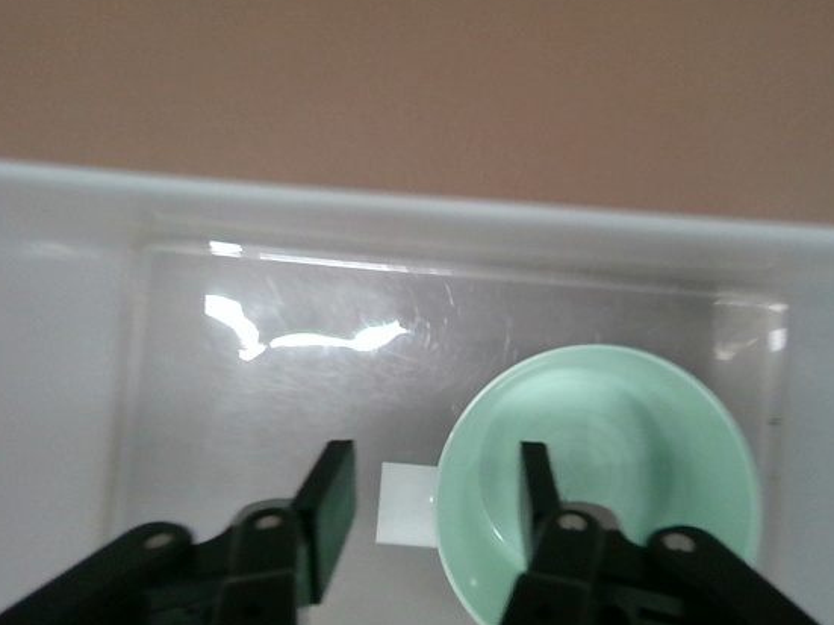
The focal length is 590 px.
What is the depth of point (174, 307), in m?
0.266
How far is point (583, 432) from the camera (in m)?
0.262
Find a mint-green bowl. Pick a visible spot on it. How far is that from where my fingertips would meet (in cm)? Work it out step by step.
Where the fingertips would meet: at (434, 496), depth ≈ 16.4 cm
Mint-green bowl: at (645, 445), depth ≈ 26.0 cm
Forward = object depth - fingertip depth = 26.0 - 16.4 = 9.6 cm
Right of the fingertips ≈ 8.8 cm
Down from the fingertips ≈ 1.4 cm
Total distance = sqrt(forward^2 + right^2 + down^2) = sqrt(9.6^2 + 8.8^2 + 1.4^2) = 13.1 cm
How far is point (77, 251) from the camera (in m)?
0.230
